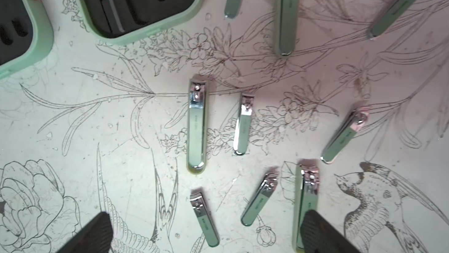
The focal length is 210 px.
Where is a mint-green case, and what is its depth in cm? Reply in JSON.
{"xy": [169, 22], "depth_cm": 17.7}
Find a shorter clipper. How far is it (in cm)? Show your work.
Position in the image: (196, 200)
Endpoints: (194, 193), (214, 246)
Apparent span = √((214 - 194)² + (246 - 193)²) = 57 px
Real span ≈ 5.8 cm
Distance from the camera = focal length · real span / apparent span = 210 · 5.8 / 57 = 21.4 cm
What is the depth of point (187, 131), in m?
0.197
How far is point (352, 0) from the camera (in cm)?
18.6
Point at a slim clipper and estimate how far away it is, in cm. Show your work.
Position in the image: (268, 185)
Endpoints: (244, 225), (275, 172)
Apparent span = √((275 - 244)² + (225 - 172)²) = 61 px
Real span ≈ 6.0 cm
Distance from the camera = focal length · real span / apparent span = 210 · 6.0 / 61 = 20.7 cm
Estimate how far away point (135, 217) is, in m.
0.215
